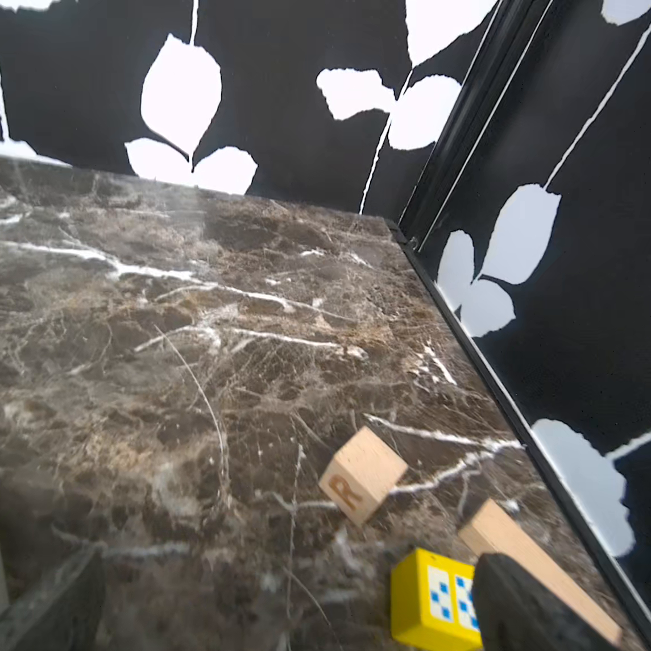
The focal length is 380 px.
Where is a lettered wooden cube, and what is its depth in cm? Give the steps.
Pixel: (363, 481)
Endpoints: (336, 503), (388, 446)
Size in the image = sqrt((388 - 336)^2 + (503 - 446)^2) = 77 px
Real size: about 4.0 cm
Depth = focal length * real size / size in the image = 380 * 4.0 / 77 = 19.7 cm
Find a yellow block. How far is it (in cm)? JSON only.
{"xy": [431, 602], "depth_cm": 16.1}
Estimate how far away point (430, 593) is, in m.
0.16
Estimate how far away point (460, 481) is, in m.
0.24
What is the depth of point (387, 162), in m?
0.47
